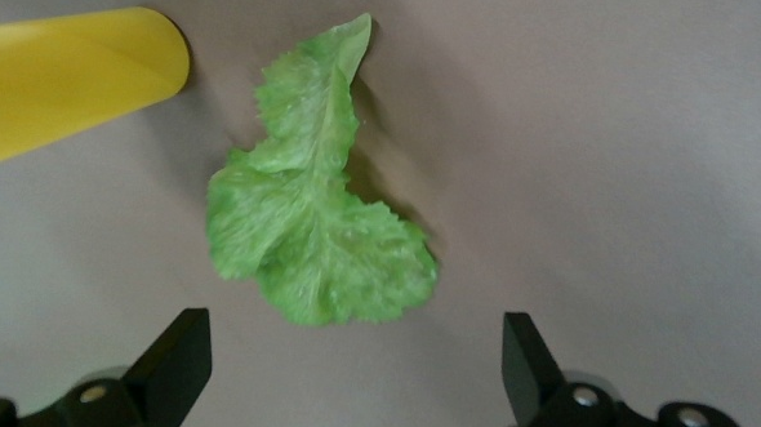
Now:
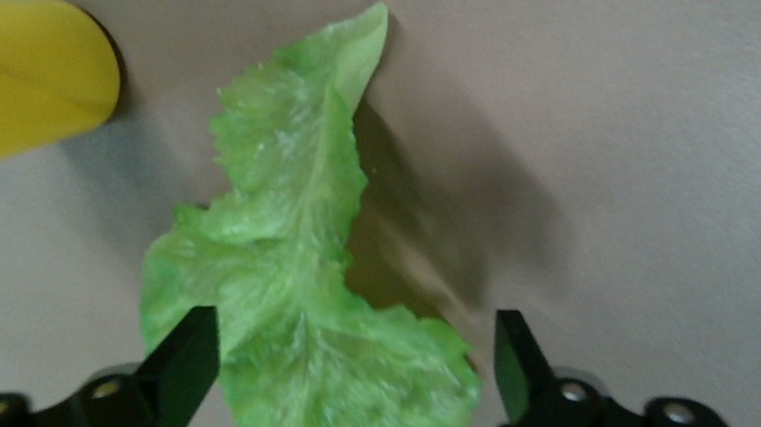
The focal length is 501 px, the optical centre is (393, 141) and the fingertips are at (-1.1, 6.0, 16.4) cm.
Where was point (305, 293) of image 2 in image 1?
[319, 202]
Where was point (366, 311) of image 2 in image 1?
[360, 205]
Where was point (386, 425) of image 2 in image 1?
[374, 300]
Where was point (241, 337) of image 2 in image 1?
[274, 240]
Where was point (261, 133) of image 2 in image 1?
[289, 98]
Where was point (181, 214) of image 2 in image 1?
[233, 154]
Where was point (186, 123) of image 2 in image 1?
[235, 92]
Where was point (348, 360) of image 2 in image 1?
[348, 254]
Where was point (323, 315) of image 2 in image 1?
[331, 213]
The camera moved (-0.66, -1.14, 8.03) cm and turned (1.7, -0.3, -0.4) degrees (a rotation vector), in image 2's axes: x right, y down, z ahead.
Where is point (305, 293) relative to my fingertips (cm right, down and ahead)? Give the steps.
Same point in image 1: (319, 202)
Lens distortion: small
Without the rotation = (319, 202) rotated by (-1.7, 0.3, 0.4) degrees = (321, 217)
Parallax in y = 217 − 293 = -76 px
Pixels from centre = 217 − 141 = 76 px
Depth = (focal length × move down − pixels from centre × move ahead) ÷ parallax = (501 × (-1.14) − 76 × 8.03) ÷ (-76) = (-571.14 − 610.28) ÷ (-76) = -1181.42 ÷ (-76) = 15.5 cm
Right of the camera = (x − centre x) × depth ÷ focal length = (305 − 393) × 15.5 ÷ 501 = -2.7 cm
Down from the camera = (y − centre y) × depth ÷ focal length = (293 − 141) × 15.5 ÷ 501 = 4.7 cm
Offset = (right, down, depth) − fingertips = (-2.7, 4.7, 15.5) − (-1.1, 6.0, 16.4) = (-1.6, -1.3, -0.9) cm
Between the fingers? maybe
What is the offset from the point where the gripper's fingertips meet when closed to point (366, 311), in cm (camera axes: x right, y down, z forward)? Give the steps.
Same point in image 1: (360, 205)
Lens distortion: small
Without the rotation = (360, 205) rotated by (-1.7, 0.3, 0.4) degrees = (362, 220)
Parallax in y = 220 − 311 = -91 px
Pixels from centre = 220 − 141 = 79 px
Depth = (focal length × move down − pixels from centre × move ahead) ÷ parallax = (501 × (-1.14) − 79 × 8.03) ÷ (-91) = (-571.14 − 634.37) ÷ (-91) = -1205.51 ÷ (-91) = 13.2 cm
Right of the camera = (x − centre x) × depth ÷ focal length = (366 − 393) × 13.2 ÷ 501 = -0.7 cm
Down from the camera = (y − centre y) × depth ÷ focal length = (311 − 141) × 13.2 ÷ 501 = 4.5 cm
Offset = (right, down, depth) − fingertips = (-0.7, 4.5, 13.2) − (-1.1, 6.0, 16.4) = (0.4, -1.5, -3.2) cm
Between the fingers? no
